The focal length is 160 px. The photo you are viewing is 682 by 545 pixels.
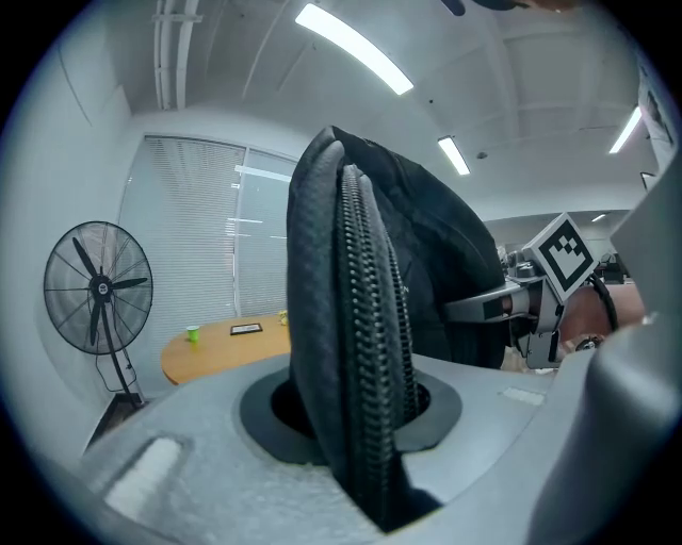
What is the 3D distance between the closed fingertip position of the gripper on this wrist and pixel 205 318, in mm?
1541

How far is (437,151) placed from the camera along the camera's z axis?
2.052 meters

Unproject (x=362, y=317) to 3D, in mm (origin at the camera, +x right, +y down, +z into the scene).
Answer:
(8, 19, 61)

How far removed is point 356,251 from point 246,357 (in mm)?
798

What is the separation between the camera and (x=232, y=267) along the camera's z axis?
1.239m

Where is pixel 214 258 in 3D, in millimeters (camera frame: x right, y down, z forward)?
(-1083, -104, 1141)

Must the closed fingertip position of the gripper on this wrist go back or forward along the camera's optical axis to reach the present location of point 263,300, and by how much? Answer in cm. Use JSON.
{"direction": "forward", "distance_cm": 129.9}

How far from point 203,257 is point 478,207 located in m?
4.017

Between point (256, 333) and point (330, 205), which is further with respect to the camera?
point (256, 333)

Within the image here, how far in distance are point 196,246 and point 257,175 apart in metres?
0.886

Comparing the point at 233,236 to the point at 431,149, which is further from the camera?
the point at 431,149

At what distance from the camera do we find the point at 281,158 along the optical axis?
1.483m

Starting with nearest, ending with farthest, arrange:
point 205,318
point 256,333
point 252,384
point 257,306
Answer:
point 252,384 < point 256,333 < point 205,318 < point 257,306

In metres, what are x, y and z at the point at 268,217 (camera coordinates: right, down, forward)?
(-0.735, -0.516, 1.442)

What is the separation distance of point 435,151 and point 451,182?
622mm

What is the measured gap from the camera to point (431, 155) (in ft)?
7.008

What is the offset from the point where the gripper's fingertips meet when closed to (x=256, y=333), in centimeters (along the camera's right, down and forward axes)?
(-54.5, 33.8, 77.3)

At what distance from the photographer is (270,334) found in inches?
35.03

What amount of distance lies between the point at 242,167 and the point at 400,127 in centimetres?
238.7

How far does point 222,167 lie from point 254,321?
4.674ft

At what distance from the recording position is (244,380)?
0.206ft

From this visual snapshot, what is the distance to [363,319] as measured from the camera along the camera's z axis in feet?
0.201

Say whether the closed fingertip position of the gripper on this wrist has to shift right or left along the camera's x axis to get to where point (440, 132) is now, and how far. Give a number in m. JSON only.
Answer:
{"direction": "right", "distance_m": 1.518}

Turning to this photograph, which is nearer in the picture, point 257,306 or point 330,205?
point 330,205

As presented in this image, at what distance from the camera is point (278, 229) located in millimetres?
1511

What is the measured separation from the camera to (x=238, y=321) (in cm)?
108.3

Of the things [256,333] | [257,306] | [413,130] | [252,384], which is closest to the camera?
[252,384]
